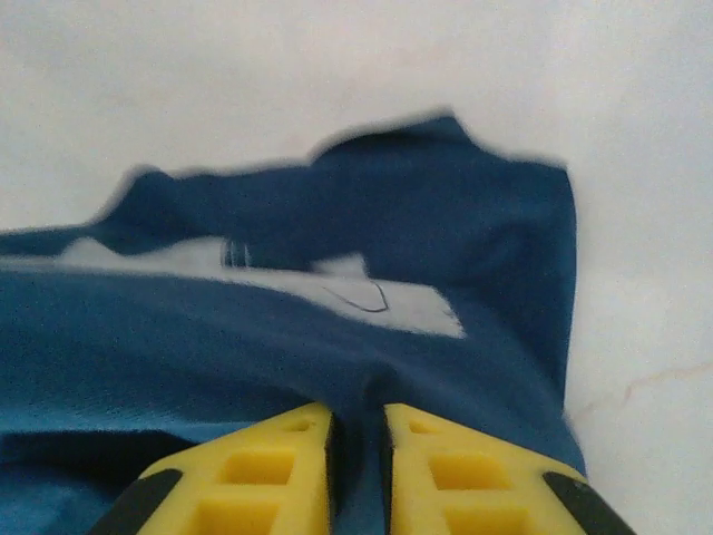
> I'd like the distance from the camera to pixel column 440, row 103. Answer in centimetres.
About 29.8 cm
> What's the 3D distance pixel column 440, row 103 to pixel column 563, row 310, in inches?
About 6.2 in
